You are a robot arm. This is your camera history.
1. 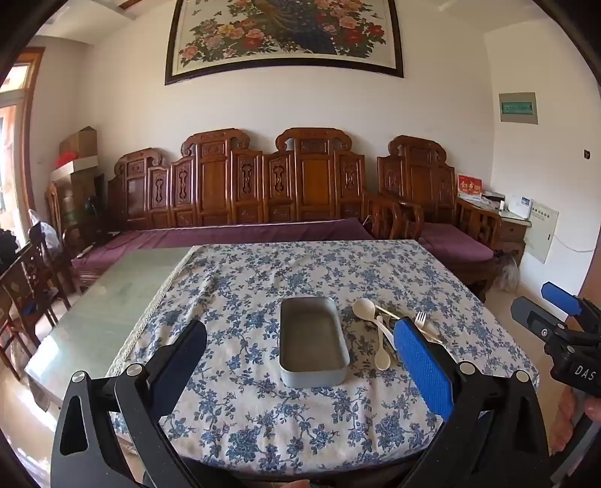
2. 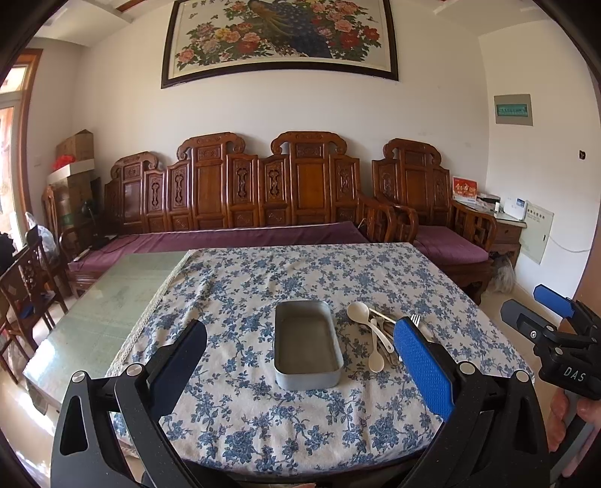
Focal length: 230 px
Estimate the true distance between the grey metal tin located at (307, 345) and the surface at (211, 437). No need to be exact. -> Measured point to point, the grey metal tin located at (307, 345) and the surface at (211, 437) are 1 ft apart.
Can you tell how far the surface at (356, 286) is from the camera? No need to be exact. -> Along the camera's viewing axis, the surface at (356, 286) is 2 ft out.
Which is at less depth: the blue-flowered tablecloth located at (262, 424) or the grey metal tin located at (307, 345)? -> Looking at the blue-flowered tablecloth located at (262, 424) and the grey metal tin located at (307, 345), the camera sits closer to the blue-flowered tablecloth.
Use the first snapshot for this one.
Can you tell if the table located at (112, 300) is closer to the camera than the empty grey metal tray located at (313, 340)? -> No
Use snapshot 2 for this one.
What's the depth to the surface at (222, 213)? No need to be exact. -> The scene depth at the surface at (222, 213) is 5 ft.
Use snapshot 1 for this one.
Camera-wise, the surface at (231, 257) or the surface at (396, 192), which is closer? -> Looking at the surface at (231, 257) and the surface at (396, 192), what sits nearer the lens is the surface at (231, 257).
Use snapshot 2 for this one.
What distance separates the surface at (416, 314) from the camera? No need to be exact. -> The z-distance from the camera to the surface at (416, 314) is 2 ft.
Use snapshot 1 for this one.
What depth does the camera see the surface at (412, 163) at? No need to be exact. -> From where the picture was taken, the surface at (412, 163) is about 5 ft away.
